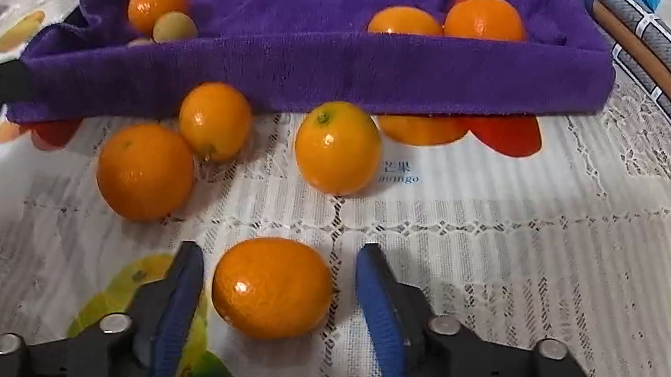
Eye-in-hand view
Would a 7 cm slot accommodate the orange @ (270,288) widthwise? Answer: yes
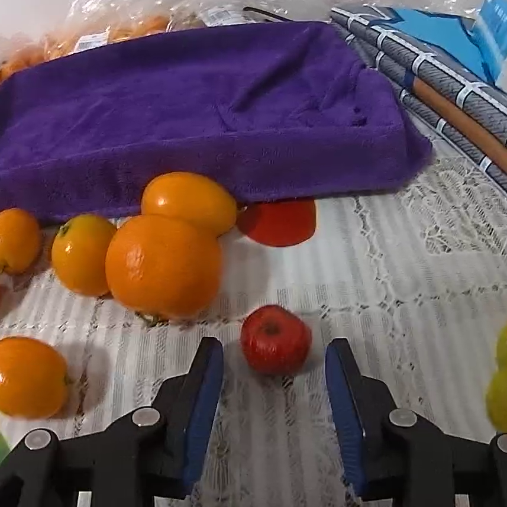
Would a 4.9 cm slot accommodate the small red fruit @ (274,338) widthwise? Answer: yes
